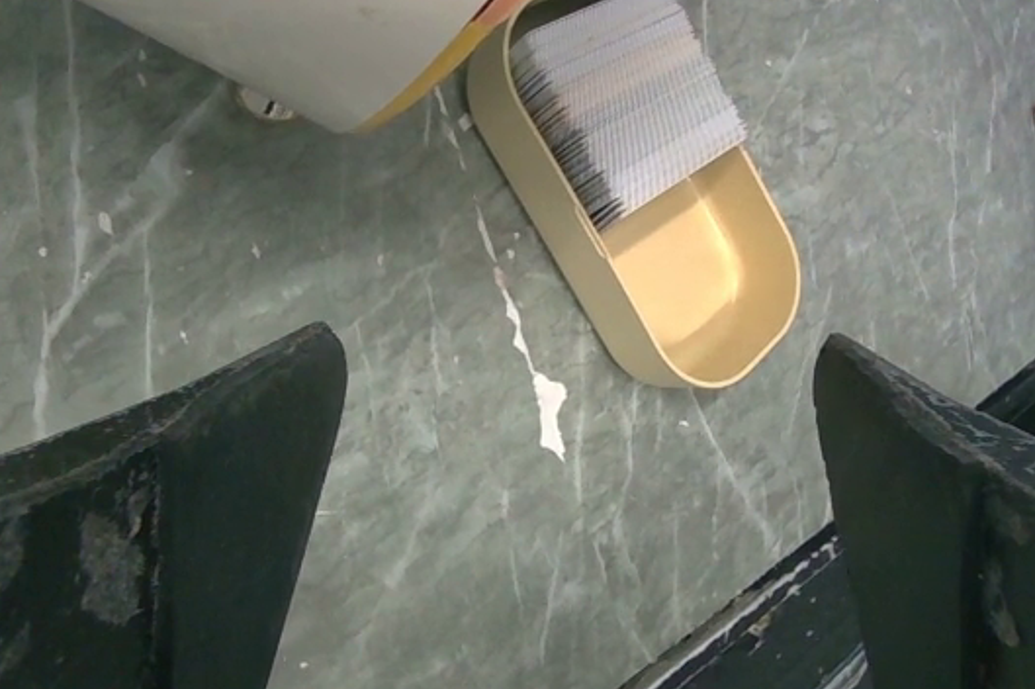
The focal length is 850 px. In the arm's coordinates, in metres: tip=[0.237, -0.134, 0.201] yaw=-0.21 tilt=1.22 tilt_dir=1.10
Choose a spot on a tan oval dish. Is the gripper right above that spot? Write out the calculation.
Tan oval dish: at (683, 280)
Where the gripper would land: (279, 394)
Offset right in the image ~ 0.186 m
Offset up in the image ~ 0.065 m
Image right, in the arm's axes = (cos(yaw), sin(yaw)) = (cos(-0.21), sin(-0.21)) = (0.978, -0.208)
Image up, in the arm's axes = (-sin(yaw), cos(yaw)) = (0.208, 0.978)
Move = offset right * image right + offset up * image up = 0.186 * (0.978, -0.208) + 0.065 * (0.208, 0.978) = (0.195, 0.025) m
Goal = tip + move = (0.237, -0.134) + (0.195, 0.025) = (0.432, -0.109) m
Distance to move = sqrt(0.195**2 + 0.025**2) = 0.197 m
Lined up (within 0.02 m)? 0.197 >= 0.02, so no
